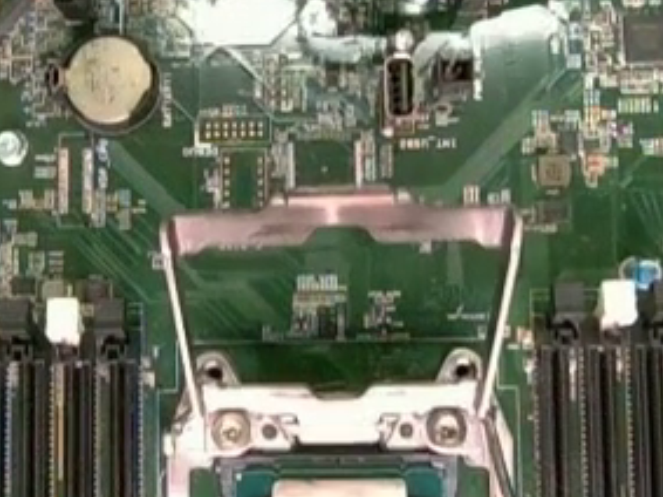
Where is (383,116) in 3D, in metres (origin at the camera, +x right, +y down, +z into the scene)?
(0.011, -0.030, 0.212)

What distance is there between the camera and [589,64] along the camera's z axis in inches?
8.41

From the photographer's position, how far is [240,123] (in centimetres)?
21.1

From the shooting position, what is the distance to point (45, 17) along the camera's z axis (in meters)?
0.213

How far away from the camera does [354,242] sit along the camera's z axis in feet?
0.683

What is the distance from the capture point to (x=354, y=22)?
0.214 m

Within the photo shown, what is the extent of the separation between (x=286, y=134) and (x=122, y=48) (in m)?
0.042

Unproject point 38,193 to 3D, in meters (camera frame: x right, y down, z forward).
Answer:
(-0.068, -0.013, 0.210)

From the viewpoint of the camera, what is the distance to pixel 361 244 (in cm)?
20.8

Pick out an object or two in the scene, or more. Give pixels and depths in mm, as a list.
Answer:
- cpu cover [338, 223]: 205 mm

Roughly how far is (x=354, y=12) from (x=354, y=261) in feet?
0.188

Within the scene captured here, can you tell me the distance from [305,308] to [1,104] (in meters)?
0.085

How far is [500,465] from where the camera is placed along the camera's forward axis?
0.202 metres

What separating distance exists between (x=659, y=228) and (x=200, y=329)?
10.5cm

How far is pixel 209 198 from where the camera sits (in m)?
0.210
